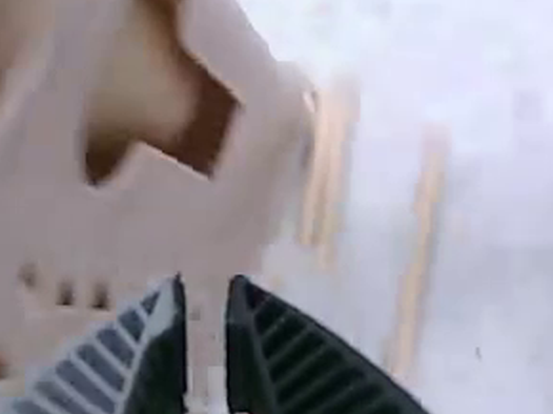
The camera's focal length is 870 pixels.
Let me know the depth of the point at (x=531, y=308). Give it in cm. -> Roughly 25.7 centimeters.
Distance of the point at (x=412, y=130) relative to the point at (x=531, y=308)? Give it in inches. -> Roughly 2.4 inches.
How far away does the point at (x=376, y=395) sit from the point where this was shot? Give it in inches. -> Roughly 4.3 inches.
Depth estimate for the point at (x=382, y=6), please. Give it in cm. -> Roughly 27.0 centimeters.
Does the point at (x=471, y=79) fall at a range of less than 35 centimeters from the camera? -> Yes.
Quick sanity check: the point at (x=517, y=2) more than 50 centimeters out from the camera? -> No.
